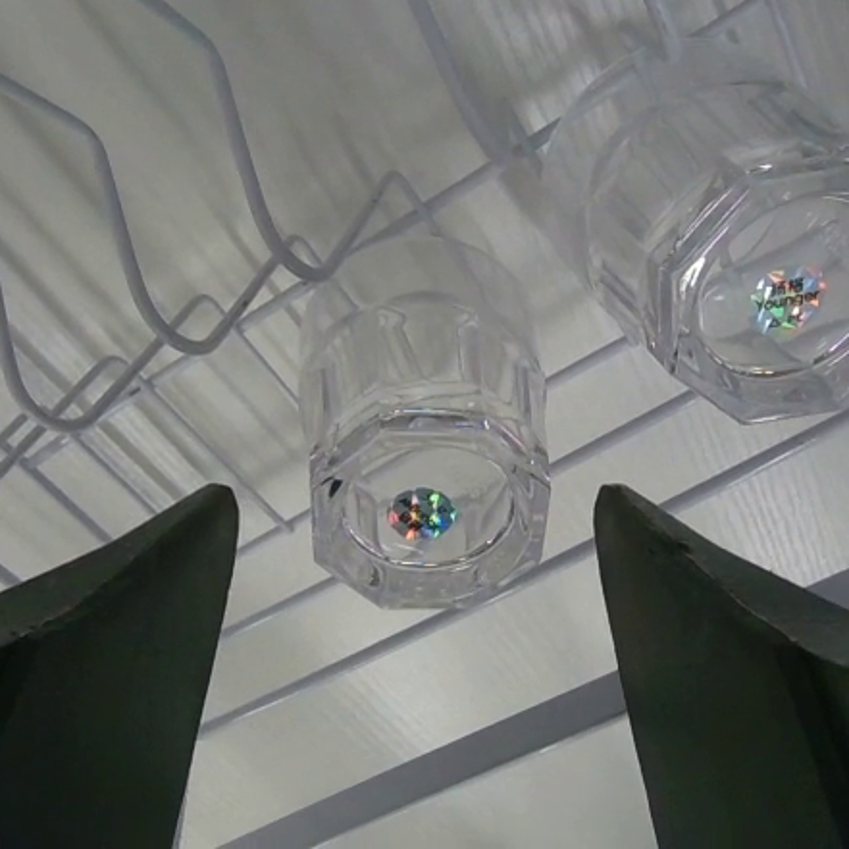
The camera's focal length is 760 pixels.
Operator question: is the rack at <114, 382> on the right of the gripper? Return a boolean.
false

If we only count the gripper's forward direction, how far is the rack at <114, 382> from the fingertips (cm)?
7.3 cm

